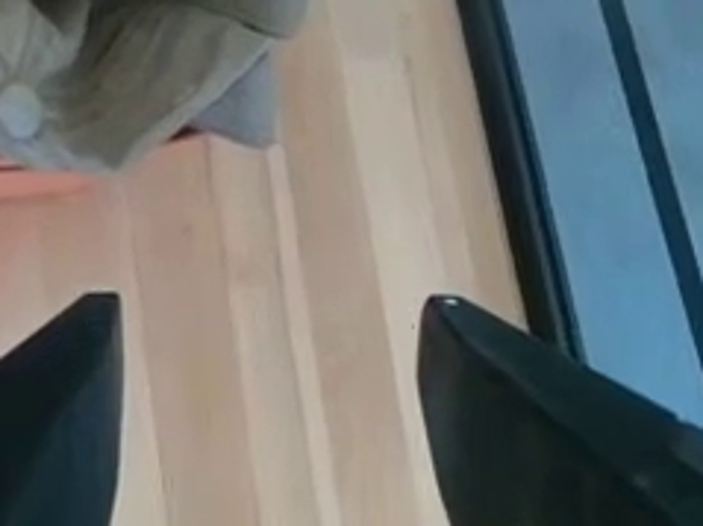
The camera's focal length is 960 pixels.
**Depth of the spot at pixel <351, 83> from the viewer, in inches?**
22.1 in

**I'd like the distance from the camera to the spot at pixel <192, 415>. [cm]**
46.0 cm

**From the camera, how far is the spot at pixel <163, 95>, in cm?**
30.3 cm

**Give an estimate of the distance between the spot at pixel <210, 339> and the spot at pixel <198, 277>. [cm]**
3.1 cm

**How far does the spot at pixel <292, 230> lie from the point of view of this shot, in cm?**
51.6 cm

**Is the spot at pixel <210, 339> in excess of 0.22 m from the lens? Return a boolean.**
True

